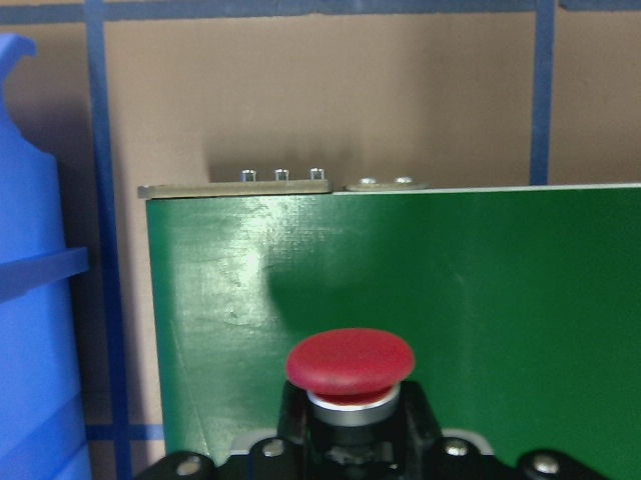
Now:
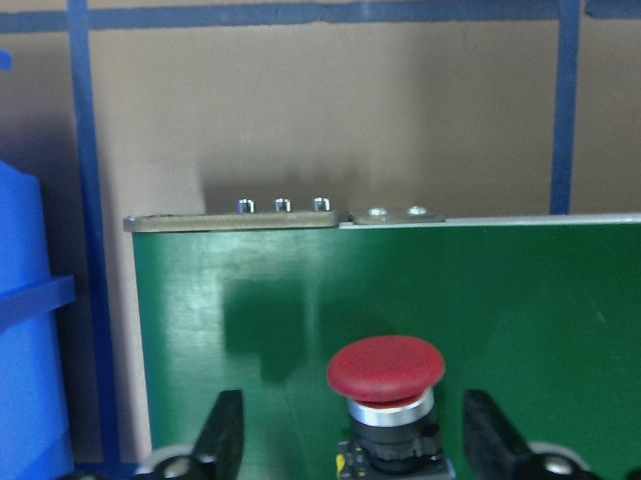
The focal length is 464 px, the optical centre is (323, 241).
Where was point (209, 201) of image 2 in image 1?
[214, 178]
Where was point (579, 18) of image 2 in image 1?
[554, 10]
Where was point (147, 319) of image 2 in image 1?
[159, 278]
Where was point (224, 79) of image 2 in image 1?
[228, 66]
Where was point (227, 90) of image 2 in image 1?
[231, 76]
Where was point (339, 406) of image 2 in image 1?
hidden
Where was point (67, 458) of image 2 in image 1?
[78, 419]
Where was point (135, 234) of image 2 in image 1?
[148, 201]
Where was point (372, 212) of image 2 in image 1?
[362, 181]
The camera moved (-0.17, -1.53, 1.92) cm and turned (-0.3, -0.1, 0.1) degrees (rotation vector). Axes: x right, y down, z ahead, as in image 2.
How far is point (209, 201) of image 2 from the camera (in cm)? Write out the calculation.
Match in image 1: (214, 178)
Lens distortion: small
With the camera's turn undone = (214, 178) rotated by (0.3, 0.1, -0.1) degrees = (215, 176)
Parallax in y = 176 - 201 = -25 px
Pixels from centre = 176 - 241 = -65 px
Depth = (focal length * move down - pixels from centre * move ahead) / parallax = (464 * (-1.53) - (-65) * 1.92) / (-25) = (-709.92 - (-124.8)) / (-25) = -585.12 / (-25) = 23.4 cm
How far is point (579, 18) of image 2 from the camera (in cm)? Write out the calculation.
Match in image 1: (554, 10)
Lens distortion: small
With the camera's turn undone = (554, 10) rotated by (0.3, 0.1, -0.1) degrees = (555, 6)
Parallax in x = 555 - 579 = -24 px
Pixels from centre = 555 - 323 = 232 px
Depth = (focal length * move right - pixels from centre * move ahead) / parallax = (464 * (-0.17) - 232 * 1.92) / (-24) = (-78.88 - 445.44) / (-24) = -524.32 / (-24) = 21.8 cm
